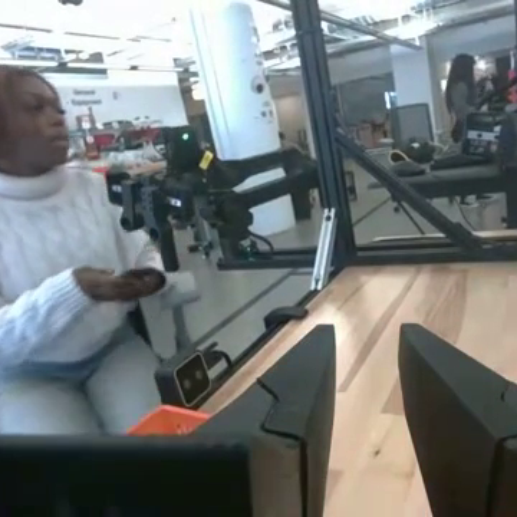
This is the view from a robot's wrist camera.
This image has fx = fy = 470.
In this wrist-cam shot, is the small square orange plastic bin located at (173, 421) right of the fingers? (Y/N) N.
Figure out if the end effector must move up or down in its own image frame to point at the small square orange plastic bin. Down.
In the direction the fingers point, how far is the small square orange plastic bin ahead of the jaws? Roughly 7.8 in.
